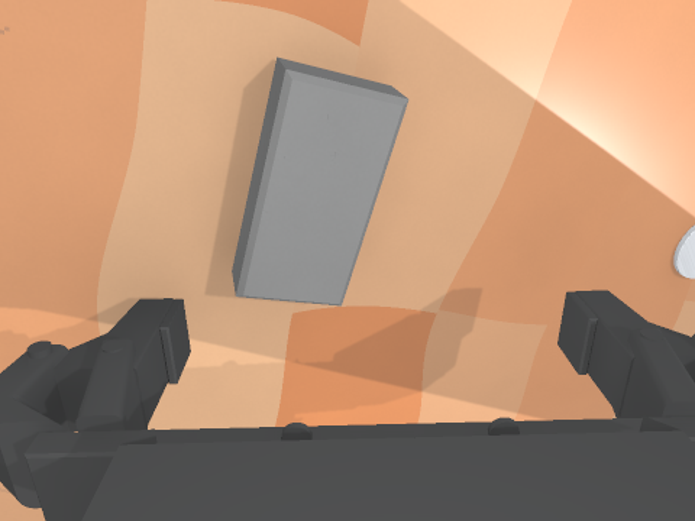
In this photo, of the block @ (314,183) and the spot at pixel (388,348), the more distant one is the spot at pixel (388,348).
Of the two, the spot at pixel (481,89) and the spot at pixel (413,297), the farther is the spot at pixel (413,297).
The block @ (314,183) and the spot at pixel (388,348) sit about 2.9 in from each other.
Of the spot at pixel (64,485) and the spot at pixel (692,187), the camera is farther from the spot at pixel (692,187).
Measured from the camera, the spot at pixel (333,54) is 5.0 in away.
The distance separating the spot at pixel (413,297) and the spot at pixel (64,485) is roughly 4.2 in.
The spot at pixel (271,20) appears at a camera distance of 4.7 in.
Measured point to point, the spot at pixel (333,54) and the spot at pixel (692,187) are 5.0 in apart.
